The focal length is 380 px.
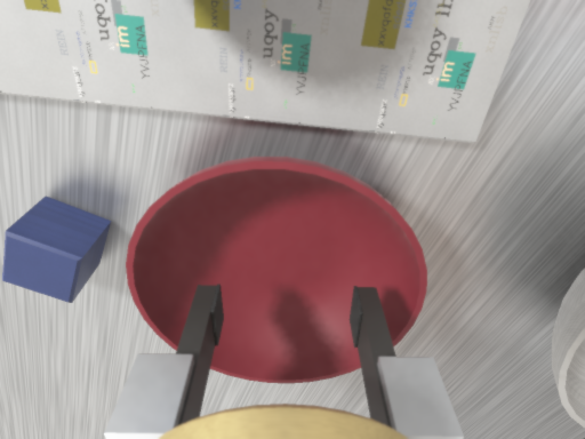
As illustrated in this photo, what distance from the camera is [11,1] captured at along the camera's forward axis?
0.432 ft

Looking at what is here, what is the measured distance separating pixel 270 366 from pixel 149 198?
0.110 meters

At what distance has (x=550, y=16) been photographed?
13.6cm

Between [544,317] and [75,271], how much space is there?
253mm

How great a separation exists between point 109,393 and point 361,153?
0.259 meters

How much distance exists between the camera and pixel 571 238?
0.190 metres

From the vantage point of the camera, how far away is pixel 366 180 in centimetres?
17.6

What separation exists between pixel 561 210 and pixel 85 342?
288mm

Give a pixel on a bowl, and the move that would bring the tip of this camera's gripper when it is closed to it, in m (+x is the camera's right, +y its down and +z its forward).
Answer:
[275,264], offset (-0.006, -0.012, 0.034)

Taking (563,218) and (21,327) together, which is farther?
(21,327)

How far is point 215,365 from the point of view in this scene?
19.9 cm

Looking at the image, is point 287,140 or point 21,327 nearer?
point 287,140

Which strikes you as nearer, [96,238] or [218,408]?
[96,238]

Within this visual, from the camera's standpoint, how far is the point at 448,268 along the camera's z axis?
20.3 cm

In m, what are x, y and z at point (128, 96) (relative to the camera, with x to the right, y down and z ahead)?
(-0.065, -0.048, 0.149)

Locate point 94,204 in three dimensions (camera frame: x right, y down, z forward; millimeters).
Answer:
(-99, -8, 189)

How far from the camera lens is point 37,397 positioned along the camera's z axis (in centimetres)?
28.9

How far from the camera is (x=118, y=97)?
0.489 feet

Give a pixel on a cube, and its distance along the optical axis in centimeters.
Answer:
(54,249), 16.5 centimeters
